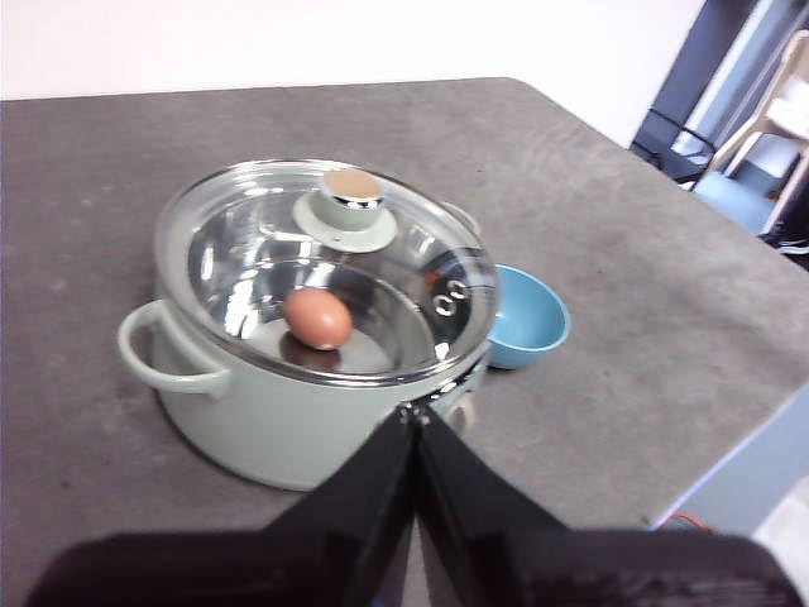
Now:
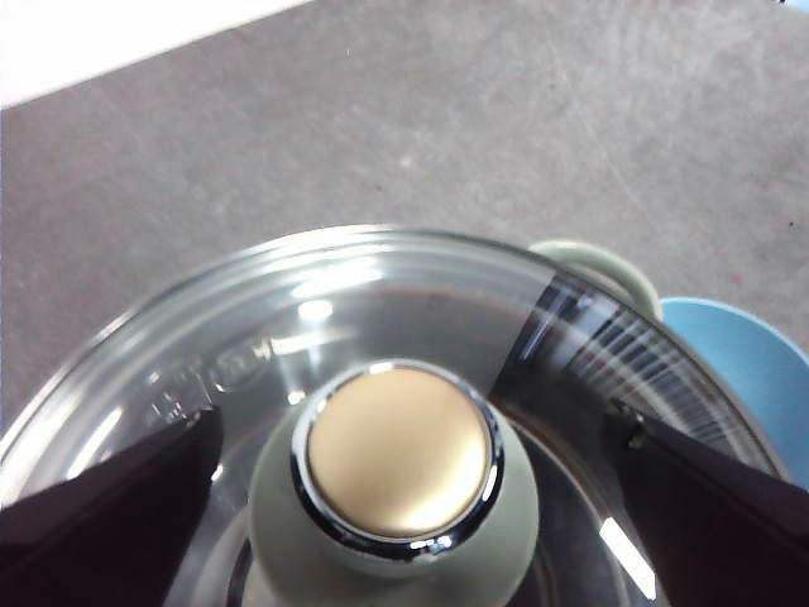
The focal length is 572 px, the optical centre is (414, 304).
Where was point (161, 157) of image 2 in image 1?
[223, 144]
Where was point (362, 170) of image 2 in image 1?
hidden
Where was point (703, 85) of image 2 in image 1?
[575, 192]
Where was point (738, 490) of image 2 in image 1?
on the gripper
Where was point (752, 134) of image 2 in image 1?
[595, 224]
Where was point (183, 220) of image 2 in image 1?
hidden
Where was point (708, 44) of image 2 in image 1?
[587, 173]
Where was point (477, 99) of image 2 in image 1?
[430, 164]
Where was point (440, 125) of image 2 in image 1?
[403, 172]
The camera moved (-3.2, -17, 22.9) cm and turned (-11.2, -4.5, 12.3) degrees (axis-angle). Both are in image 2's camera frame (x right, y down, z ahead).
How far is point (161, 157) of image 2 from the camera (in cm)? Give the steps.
Match in image 1: (223, 144)
Lens distortion: small
Without the rotation = (223, 144) rotated by (11.2, 4.5, -12.3) degrees = (217, 65)
Disparity in y = 65 - 157 = -92 px
Pixels from centre = 65 - 304 = -239 px
Depth = (focal length * move down - pixels from centre * move ahead) / disparity = (572 * (-17) - (-239) * 22.9) / (-92) = (-9724 - (-5473.1)) / (-92) = -4250.9 / (-92) = 46.2 cm
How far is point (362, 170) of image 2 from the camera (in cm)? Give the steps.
Match in image 1: hidden, so can't triangulate
Depth by eye ~ 46.3 cm
